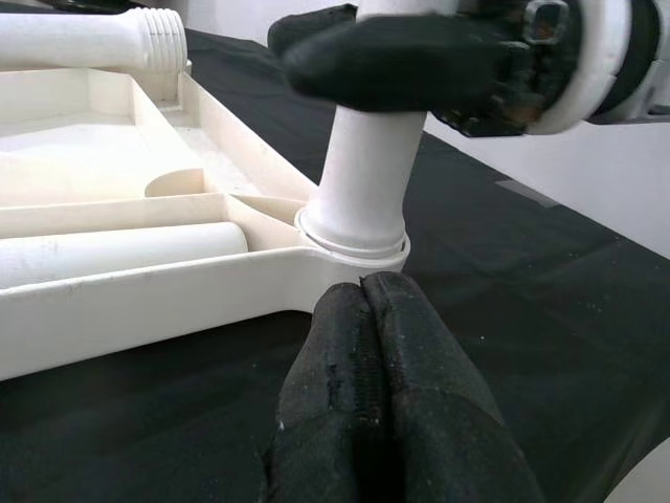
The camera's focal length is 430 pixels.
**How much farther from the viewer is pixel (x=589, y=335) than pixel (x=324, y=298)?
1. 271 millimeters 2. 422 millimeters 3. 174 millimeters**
3. 174 millimeters

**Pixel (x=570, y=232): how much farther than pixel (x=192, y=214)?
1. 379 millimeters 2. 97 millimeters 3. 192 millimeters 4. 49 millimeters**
3. 192 millimeters

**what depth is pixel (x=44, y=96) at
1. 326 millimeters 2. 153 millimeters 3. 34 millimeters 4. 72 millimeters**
1. 326 millimeters

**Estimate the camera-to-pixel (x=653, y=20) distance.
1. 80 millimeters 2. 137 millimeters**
2. 137 millimeters

